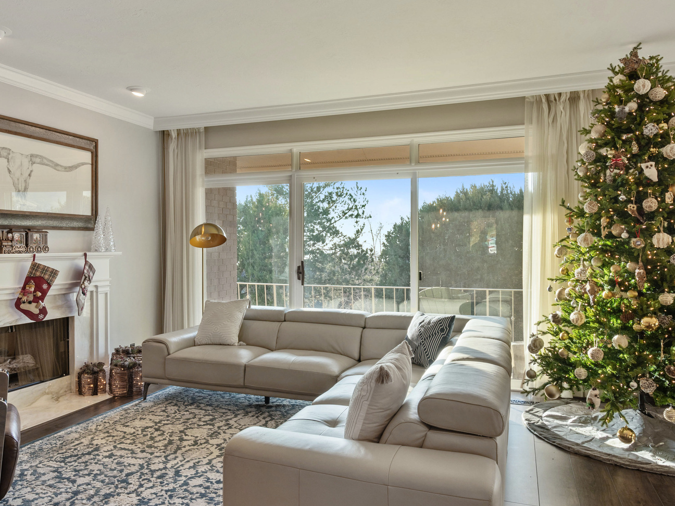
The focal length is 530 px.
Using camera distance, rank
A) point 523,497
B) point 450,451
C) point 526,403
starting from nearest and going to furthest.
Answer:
point 450,451 → point 523,497 → point 526,403

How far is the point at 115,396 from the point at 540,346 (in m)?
3.43

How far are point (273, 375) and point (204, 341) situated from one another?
89 centimetres

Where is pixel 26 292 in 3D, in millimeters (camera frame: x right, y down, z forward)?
(-2420, 309, 4008)

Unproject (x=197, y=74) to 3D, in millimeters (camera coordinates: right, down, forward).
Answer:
(-1119, -1425, 4181)

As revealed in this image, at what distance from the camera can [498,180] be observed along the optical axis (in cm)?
497

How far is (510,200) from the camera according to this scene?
4.94m

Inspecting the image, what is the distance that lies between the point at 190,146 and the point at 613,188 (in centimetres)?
414

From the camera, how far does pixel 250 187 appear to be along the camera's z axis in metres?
5.80

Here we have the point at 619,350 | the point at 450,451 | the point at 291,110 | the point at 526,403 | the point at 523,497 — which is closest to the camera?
the point at 450,451

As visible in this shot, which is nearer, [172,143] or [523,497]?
[523,497]

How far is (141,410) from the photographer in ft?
13.4

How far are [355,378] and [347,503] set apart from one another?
173cm

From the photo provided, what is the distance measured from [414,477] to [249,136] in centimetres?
458

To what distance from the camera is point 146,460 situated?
311 centimetres

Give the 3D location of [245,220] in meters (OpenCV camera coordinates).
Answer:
(-1.02, -0.36, 5.81)

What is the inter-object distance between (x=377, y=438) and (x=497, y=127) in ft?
11.7

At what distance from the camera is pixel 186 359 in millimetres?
4241

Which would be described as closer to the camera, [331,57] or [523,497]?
[523,497]

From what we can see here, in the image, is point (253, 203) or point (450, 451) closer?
point (450, 451)

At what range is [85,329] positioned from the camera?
476 centimetres

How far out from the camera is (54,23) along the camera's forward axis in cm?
314

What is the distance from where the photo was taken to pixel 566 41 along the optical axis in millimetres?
3656
